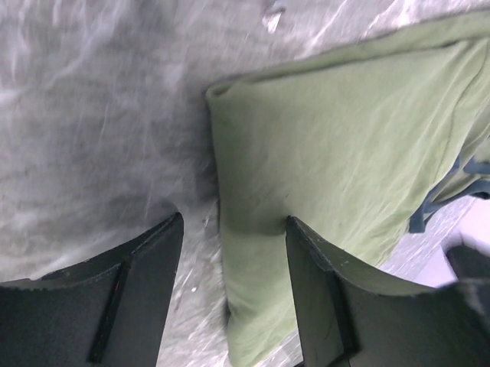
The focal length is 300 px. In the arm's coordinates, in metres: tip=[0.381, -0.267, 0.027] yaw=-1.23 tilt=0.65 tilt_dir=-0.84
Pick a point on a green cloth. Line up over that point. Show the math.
Green cloth: at (338, 139)
Spot straight below the gripper: (224, 213)
Error right in the picture ≈ 0.069 m
Error up in the picture ≈ 0.025 m
Picture right, in the arm's axes = (cos(yaw), sin(yaw)) = (cos(-1.23), sin(-1.23)) = (0.334, -0.942)
Picture up, in the arm's axes = (-sin(yaw), cos(yaw)) = (0.942, 0.334)
Move = error right * picture right + error up * picture up = 0.069 * (0.334, -0.942) + 0.025 * (0.942, 0.334) = (0.047, -0.057) m
Goal = tip + move = (0.381, -0.267) + (0.047, -0.057) = (0.428, -0.324) m
Distance to move = sqrt(0.047^2 + (-0.057)^2) = 0.074 m
Already lined up (within 0.02 m)? 0.074 >= 0.02, so no
